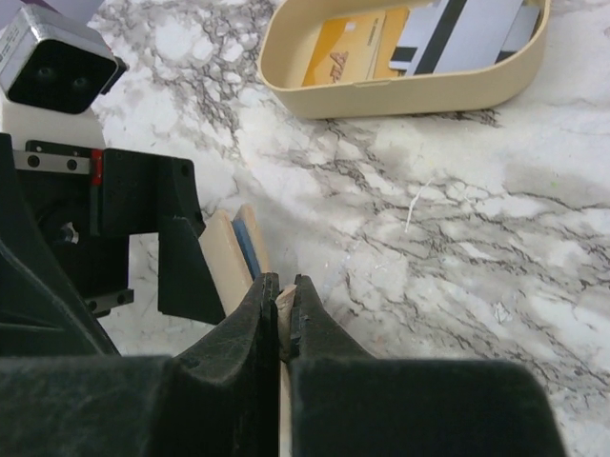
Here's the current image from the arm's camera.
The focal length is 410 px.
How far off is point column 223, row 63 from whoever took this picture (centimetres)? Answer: 39.5 cm
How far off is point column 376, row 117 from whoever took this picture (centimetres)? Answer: 29.9 cm
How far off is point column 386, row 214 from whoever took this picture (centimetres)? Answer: 27.0 cm
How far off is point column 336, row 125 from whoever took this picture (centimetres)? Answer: 31.2 cm
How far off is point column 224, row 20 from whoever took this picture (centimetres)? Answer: 42.0 cm
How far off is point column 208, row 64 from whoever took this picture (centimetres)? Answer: 40.5 cm
